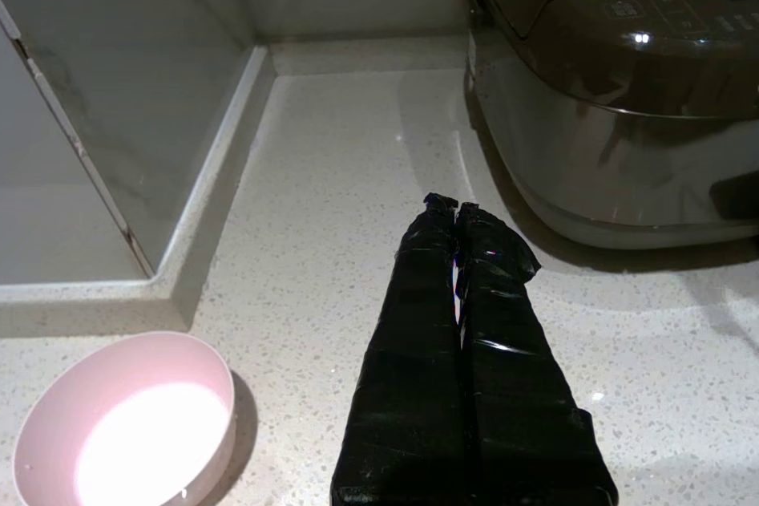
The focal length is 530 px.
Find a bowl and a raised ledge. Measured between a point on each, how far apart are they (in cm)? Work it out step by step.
Bowl: at (127, 428), depth ≈ 32.3 cm
Raised ledge: at (207, 208), depth ≈ 42.1 cm
Difference in the image plane ≈ 14.6 cm
Depth difference = 42.1 - 32.3 = 9.8 cm
Straight-line distance = √(difference in the image plane² + depth difference²) = √(14.6² + 9.8²) = 17.6 cm
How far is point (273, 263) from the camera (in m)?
0.42
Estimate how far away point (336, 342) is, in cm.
37.0
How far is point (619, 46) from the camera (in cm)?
29.4
